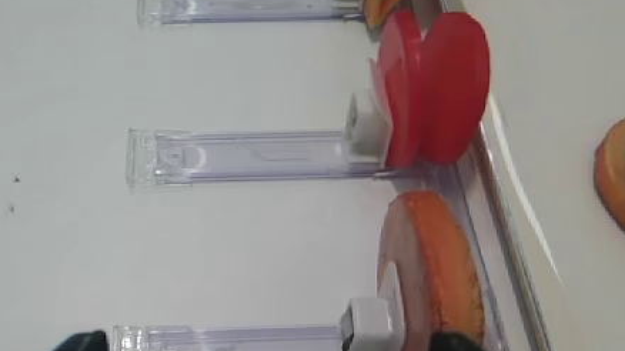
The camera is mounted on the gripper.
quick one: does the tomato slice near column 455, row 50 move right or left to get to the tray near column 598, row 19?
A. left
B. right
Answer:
B. right
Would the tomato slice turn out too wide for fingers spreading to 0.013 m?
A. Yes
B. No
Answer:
A. Yes
